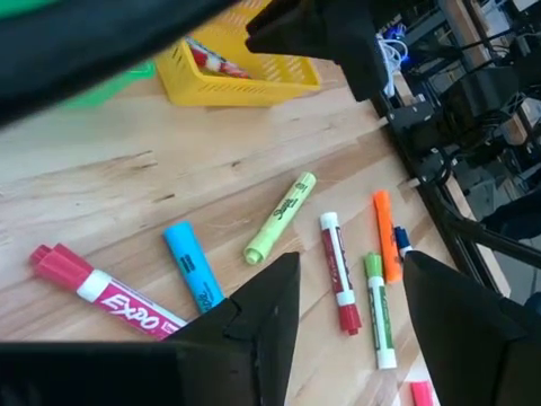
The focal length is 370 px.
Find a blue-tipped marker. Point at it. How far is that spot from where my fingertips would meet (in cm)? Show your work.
Where the fingertips would meet: pixel (356, 270), depth ≈ 11.0 cm
Blue-tipped marker: pixel (186, 248), depth ≈ 24.7 cm
Ahead = object depth - fingertip depth = 24.7 - 11.0 = 13.7 cm
Right of the fingertips ≈ -10.2 cm
Down from the fingertips ≈ 1.0 cm
Straight-line distance = √(ahead² + right² + down²) = √(13.7² + (-10.2)² + 1.0²) = 17.1 cm
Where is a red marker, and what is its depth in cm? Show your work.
Pixel: (351, 325)
Edge pixels: (326, 213), (352, 334)
Size in pixels = √((352 - 326)² + (334 - 213)²) = 124 px
True size ≈ 12.1 cm
Depth = focal length × true size / size in pixels = 370 × 12.1 / 124 = 36.1 cm
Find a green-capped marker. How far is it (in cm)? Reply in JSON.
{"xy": [258, 248], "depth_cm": 29.2}
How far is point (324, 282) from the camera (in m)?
0.357
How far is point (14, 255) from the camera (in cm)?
19.1
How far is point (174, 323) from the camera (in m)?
0.223
